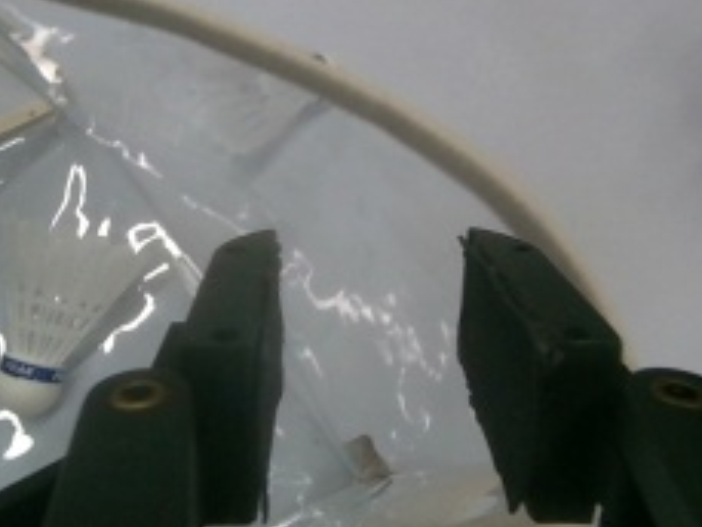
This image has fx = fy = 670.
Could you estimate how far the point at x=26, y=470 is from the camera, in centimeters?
Approximately 27 centimeters.
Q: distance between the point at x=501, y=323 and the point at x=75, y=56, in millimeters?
Straight line: 310 millimeters.
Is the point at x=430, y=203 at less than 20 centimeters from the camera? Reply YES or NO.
NO
